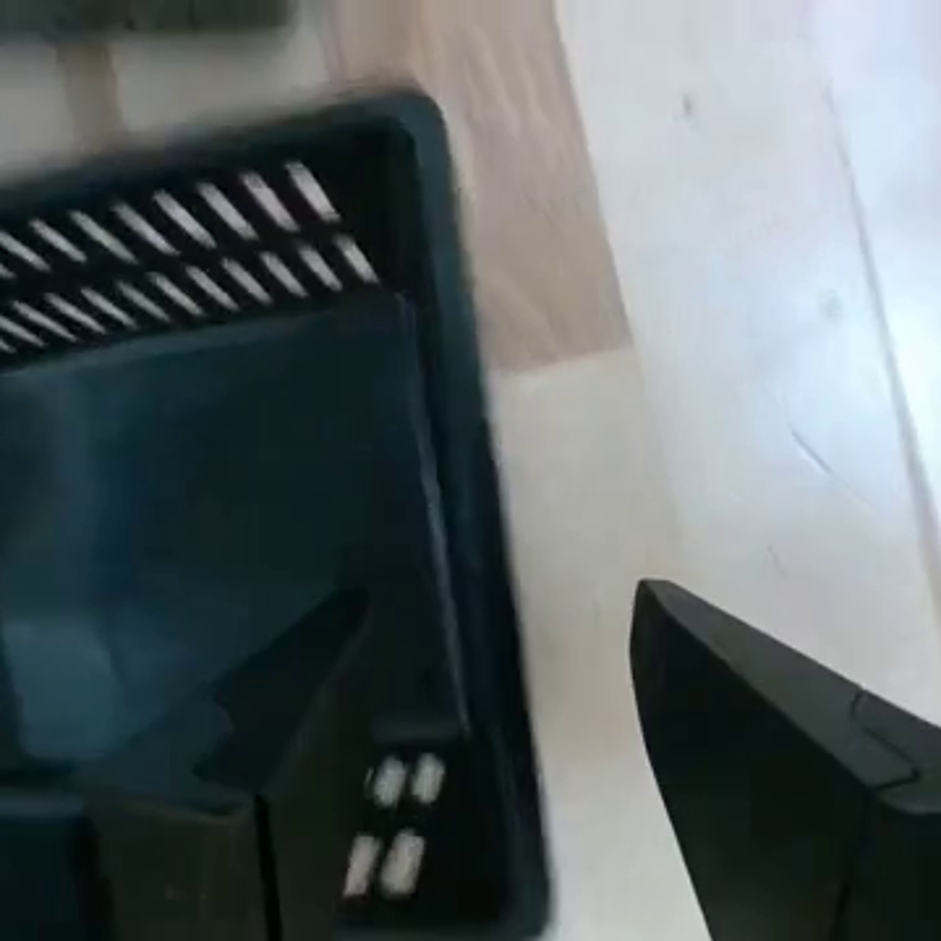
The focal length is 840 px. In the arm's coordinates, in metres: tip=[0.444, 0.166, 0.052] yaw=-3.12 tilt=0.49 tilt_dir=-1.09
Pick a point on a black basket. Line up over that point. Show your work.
Black basket: pixel (16, 429)
Spot straight below the gripper: (544, 590)
Offset right in the picture ≈ -0.115 m
Offset up in the picture ≈ 0.034 m
Picture right, in the arm's axes = (cos(yaw), sin(yaw)) = (cos(-3.12), sin(-3.12)) = (-1.000, -0.022)
Picture up, in the arm's axes = (-sin(yaw), cos(yaw)) = (0.022, -1.000)
Move = offset right * picture right + offset up * picture up = -0.115 * (-1.000, -0.022) + 0.034 * (0.022, -1.000) = (0.116, -0.031) m
Goal = tip + move = (0.444, 0.166) + (0.116, -0.031) = (0.560, 0.135) m
Length of the move = sqrt(0.116^2 + (-0.031)^2) = 0.120 m
Lined up to begin with (within 0.02 m)? 0.120 >= 0.02, so no
